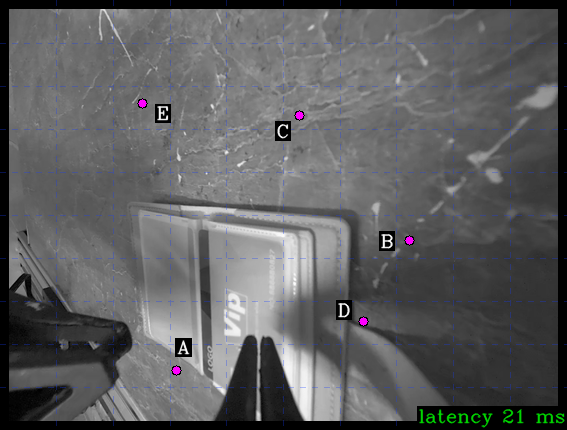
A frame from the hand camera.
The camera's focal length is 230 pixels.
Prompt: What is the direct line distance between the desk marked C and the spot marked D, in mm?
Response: 85

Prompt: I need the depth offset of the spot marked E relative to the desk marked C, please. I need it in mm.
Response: 56

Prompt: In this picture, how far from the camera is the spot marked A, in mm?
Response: 174

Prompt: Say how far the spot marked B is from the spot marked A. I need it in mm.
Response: 188

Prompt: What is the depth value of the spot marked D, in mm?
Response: 98

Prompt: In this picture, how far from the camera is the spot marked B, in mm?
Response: 87

